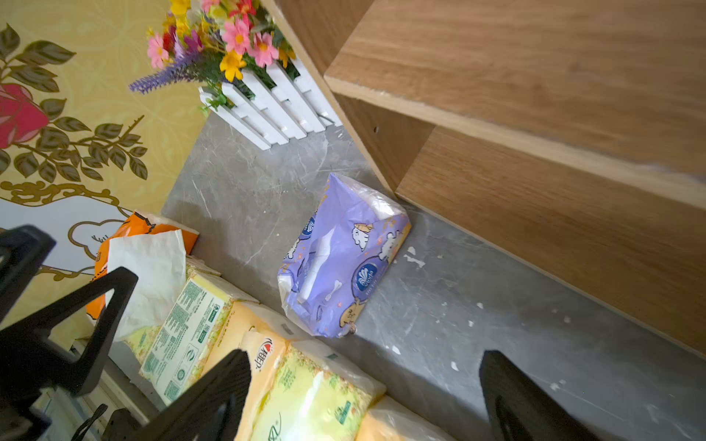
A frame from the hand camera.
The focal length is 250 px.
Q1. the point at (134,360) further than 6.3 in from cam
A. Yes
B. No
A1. A

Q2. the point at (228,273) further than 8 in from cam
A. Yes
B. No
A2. A

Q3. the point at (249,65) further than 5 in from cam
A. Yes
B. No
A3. A

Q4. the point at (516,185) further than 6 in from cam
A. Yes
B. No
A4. A

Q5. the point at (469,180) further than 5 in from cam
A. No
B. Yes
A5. B

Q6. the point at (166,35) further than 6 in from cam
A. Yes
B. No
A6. A

